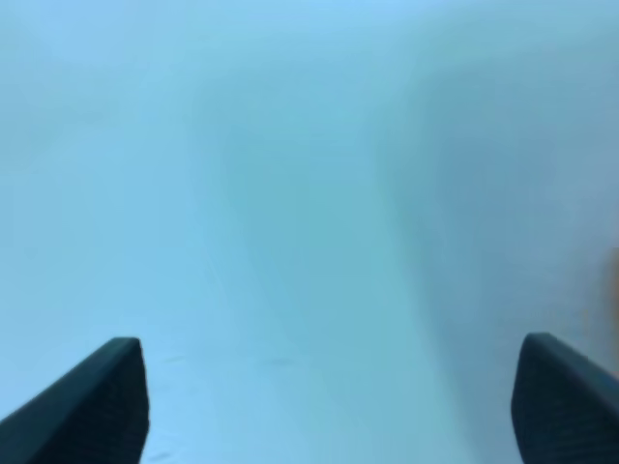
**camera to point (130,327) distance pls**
31.7 cm

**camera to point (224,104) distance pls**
32.1 cm

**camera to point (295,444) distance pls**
31.8 cm

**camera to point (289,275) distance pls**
31.2 cm

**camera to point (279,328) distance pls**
31.4 cm

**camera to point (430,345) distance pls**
31.4 cm

